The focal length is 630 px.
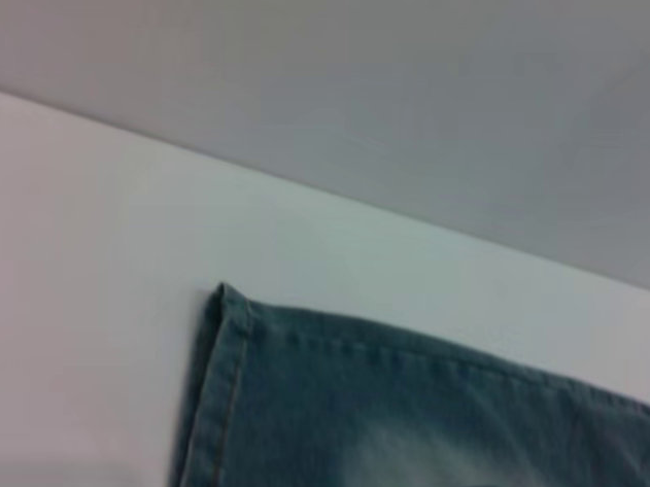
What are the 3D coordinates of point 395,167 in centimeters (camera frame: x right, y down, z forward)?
(5.3, -5.8, 47.3)

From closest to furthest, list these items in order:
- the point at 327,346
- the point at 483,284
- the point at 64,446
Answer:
the point at 64,446
the point at 327,346
the point at 483,284

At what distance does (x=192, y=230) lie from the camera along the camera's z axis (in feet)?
1.264

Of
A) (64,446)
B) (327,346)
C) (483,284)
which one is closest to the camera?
(64,446)

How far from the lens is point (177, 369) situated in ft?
1.009

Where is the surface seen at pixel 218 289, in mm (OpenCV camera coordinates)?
(-60, 26, 352)

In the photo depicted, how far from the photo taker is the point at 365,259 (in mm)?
447

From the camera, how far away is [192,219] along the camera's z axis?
0.392 metres

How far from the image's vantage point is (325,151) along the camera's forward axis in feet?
1.499

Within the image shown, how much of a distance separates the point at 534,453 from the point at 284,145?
0.846 ft

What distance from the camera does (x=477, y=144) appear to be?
0.464 meters

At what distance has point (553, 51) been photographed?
1.342 feet

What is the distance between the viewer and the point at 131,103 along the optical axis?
409 millimetres

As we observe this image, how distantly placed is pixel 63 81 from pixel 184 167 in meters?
0.089

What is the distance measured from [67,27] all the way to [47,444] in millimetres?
233

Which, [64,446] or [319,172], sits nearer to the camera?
[64,446]

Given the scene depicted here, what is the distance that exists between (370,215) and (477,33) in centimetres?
15.7

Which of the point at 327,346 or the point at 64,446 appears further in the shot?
the point at 327,346

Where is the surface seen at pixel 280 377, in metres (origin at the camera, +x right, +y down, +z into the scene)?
(-0.023, 0.070, 0.326)

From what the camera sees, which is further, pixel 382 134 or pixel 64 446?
pixel 382 134

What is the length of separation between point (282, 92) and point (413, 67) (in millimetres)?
87

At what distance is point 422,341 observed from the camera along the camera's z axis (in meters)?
0.395

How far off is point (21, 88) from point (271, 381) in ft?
0.786
